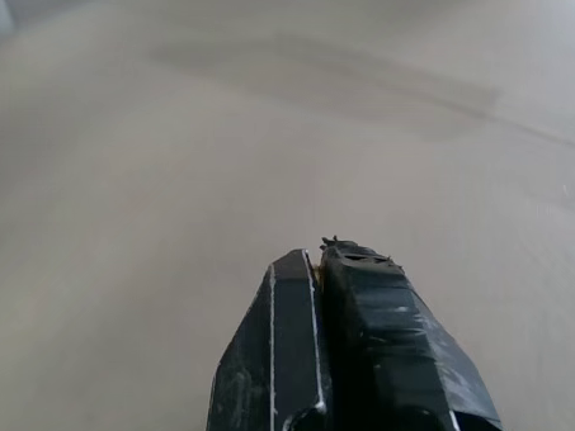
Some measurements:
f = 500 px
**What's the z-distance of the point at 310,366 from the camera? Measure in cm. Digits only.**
6.0

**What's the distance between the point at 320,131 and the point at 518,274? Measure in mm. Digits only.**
88

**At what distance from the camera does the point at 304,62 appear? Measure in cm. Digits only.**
23.5

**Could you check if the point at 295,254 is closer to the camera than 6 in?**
yes

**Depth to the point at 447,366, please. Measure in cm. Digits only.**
6.3

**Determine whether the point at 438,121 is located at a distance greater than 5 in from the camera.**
yes

